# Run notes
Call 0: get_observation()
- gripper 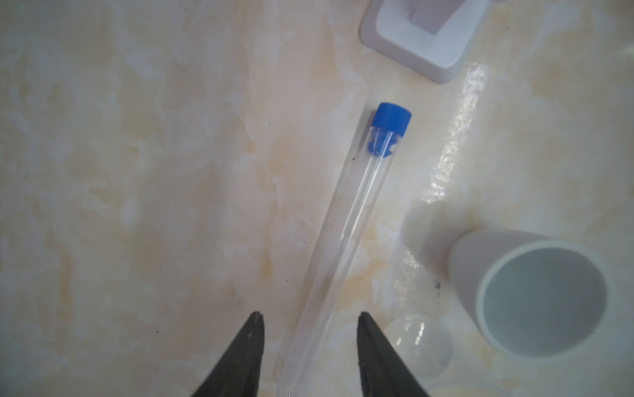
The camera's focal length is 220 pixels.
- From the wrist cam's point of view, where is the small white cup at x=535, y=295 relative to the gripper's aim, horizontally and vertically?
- 3.8 inches to the right; 0.5 inches up
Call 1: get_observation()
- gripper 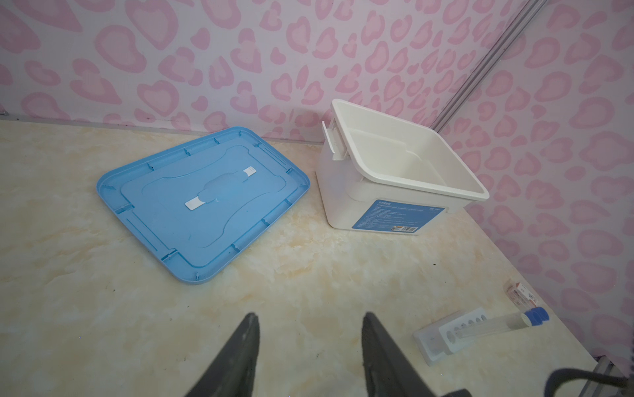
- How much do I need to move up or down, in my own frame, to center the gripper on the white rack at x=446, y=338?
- 10.3 inches down
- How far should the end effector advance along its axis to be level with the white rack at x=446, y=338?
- Roughly 6.3 inches
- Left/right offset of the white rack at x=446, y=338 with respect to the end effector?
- 8.9 inches to the right
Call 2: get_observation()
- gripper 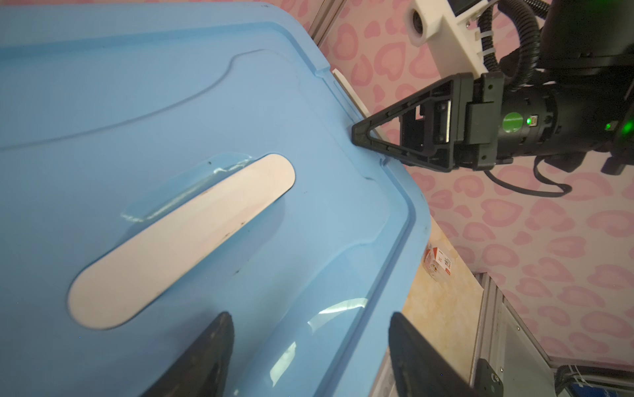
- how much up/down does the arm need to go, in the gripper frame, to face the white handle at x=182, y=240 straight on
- 1.1 inches up
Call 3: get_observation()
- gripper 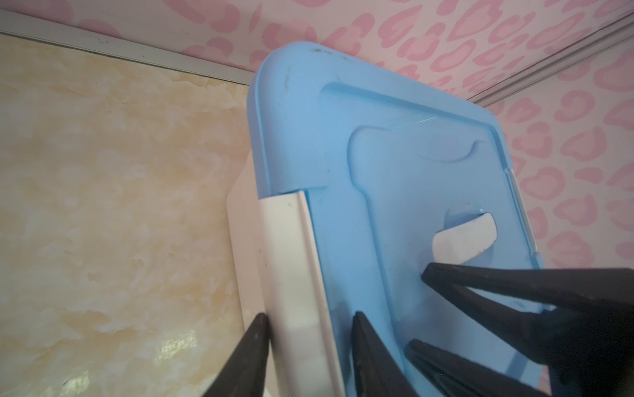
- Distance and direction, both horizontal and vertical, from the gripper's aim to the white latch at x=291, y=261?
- 0.2 inches to the left; 1.2 inches up
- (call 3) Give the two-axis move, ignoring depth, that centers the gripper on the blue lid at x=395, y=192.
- 2.1 inches to the right; 1.2 inches up
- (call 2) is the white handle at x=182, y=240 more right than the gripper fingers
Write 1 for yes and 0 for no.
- 0
